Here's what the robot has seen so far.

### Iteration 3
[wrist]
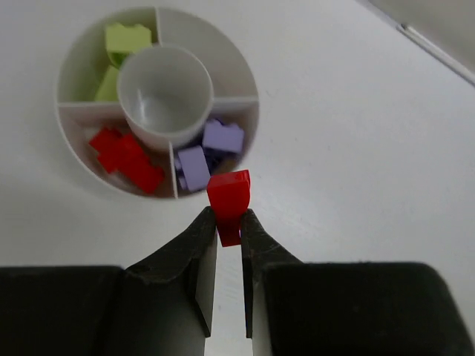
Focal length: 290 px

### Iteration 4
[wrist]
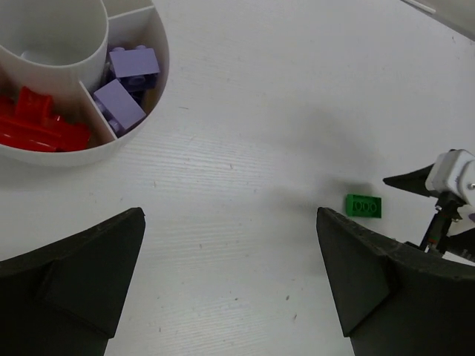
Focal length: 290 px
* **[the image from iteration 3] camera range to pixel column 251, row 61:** 333 millimeters
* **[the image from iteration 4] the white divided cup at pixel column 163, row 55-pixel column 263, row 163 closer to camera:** the white divided cup at pixel column 163, row 55
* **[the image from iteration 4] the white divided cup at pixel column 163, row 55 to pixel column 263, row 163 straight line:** 176 millimeters
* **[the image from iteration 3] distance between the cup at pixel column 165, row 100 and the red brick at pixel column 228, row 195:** 182 millimeters
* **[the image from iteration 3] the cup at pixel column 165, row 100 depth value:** 277 millimeters
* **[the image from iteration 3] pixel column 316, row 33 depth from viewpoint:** 360 millimeters
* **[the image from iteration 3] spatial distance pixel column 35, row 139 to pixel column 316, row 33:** 335 millimeters
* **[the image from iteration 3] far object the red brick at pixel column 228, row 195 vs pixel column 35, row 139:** pixel column 35, row 139
